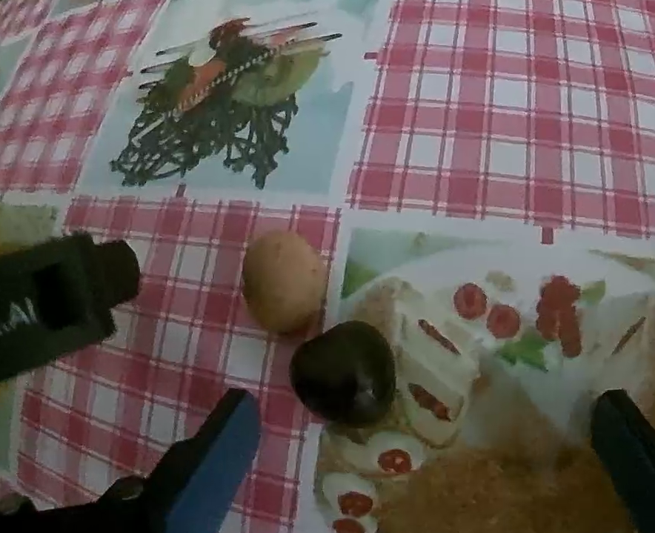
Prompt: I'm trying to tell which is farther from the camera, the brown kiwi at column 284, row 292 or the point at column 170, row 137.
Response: the point at column 170, row 137

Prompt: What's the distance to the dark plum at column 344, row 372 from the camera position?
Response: 106 mm

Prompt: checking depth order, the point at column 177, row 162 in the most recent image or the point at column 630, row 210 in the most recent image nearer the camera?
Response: the point at column 630, row 210 in the most recent image

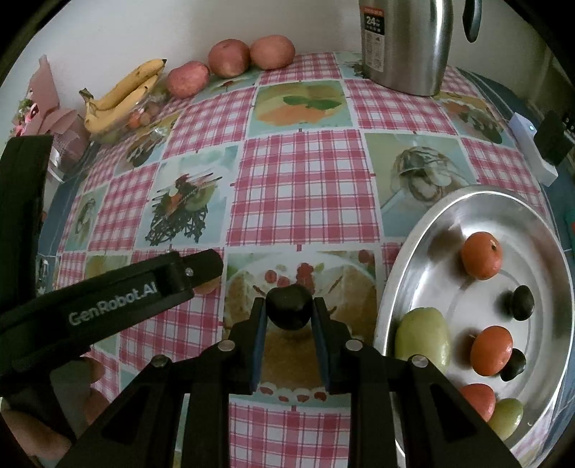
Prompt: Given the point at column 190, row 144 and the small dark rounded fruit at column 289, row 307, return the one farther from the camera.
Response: the point at column 190, row 144

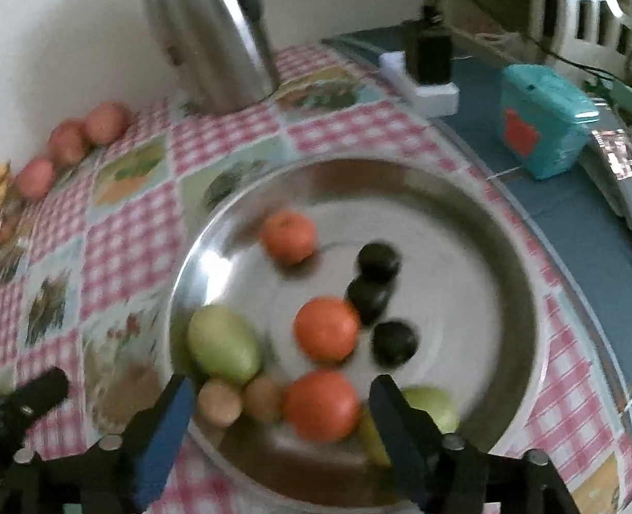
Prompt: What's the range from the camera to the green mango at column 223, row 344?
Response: 160 mm

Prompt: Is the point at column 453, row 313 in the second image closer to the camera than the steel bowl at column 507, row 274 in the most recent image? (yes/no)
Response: yes

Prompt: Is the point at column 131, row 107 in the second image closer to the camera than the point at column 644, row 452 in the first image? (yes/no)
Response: no

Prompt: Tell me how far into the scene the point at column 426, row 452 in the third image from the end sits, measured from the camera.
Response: 111 mm

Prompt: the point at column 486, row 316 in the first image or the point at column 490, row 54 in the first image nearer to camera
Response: the point at column 486, row 316 in the first image

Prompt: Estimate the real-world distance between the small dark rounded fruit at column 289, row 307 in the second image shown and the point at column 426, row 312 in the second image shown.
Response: 79 mm

